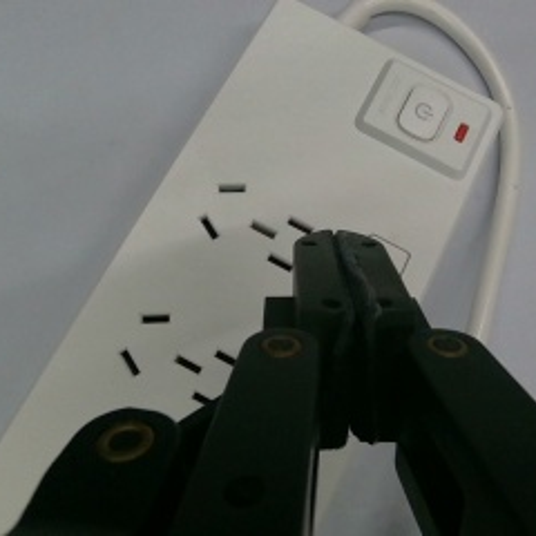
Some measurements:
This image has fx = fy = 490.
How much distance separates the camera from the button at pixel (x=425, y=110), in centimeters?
15.3 cm

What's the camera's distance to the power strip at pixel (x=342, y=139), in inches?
5.9 in

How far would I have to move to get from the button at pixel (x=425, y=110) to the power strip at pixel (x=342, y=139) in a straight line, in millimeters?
28 mm

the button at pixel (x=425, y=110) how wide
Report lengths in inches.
0.5 in

